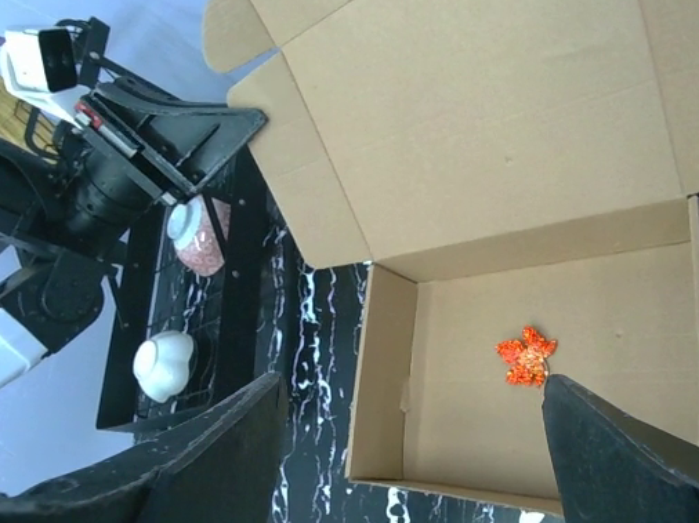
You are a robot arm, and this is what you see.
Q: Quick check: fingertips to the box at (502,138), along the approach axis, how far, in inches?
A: 8.8 inches
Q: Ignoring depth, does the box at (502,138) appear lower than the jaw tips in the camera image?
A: no
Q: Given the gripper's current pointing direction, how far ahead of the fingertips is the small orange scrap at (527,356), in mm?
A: 158 millimetres
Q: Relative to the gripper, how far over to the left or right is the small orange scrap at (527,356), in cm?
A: right by 8.3 centimetres
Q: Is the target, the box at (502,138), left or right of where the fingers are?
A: right
